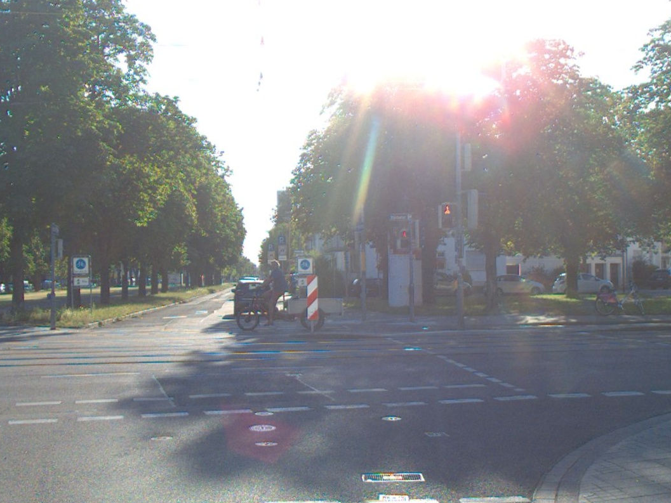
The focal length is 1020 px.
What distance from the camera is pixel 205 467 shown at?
328 inches

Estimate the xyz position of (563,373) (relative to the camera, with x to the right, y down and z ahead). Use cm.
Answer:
(327, 168, 1476)

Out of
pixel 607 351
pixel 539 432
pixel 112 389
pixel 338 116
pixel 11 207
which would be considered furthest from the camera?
pixel 338 116

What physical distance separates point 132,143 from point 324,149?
10137 mm

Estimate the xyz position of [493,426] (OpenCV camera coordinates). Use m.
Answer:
(1.60, 1.70, 10.41)

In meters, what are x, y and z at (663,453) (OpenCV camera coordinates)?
(2.73, 1.62, 8.59)

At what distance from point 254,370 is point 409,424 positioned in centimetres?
547

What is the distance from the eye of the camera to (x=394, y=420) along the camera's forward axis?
35.3 ft

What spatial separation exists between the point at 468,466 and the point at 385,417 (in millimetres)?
2660

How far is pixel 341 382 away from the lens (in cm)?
1409

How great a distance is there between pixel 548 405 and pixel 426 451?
10.3 ft

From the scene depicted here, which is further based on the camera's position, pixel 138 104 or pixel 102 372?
pixel 138 104

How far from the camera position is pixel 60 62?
36.5 metres

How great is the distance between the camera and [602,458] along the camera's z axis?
8.64m

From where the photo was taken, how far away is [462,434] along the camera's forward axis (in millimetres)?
9939

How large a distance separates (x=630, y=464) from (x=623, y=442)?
1241 millimetres

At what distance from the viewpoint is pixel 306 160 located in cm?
5638

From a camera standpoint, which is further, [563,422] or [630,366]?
[630,366]

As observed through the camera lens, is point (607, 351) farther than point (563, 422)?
Yes

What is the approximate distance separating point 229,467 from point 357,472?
1124 mm

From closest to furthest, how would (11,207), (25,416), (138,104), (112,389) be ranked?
1. (25,416)
2. (112,389)
3. (11,207)
4. (138,104)

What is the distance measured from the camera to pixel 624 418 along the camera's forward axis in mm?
10946

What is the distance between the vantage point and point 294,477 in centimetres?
800
